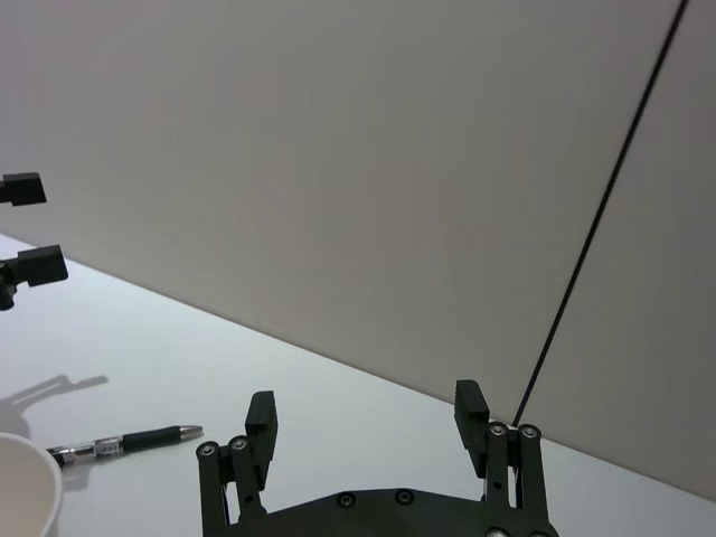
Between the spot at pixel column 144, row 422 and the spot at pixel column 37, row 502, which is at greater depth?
the spot at pixel column 144, row 422
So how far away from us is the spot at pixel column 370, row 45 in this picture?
326 mm
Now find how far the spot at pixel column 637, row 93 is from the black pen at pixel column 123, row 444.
413 mm
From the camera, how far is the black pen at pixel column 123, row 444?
305 mm
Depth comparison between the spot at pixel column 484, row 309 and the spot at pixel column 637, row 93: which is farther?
the spot at pixel column 484, row 309
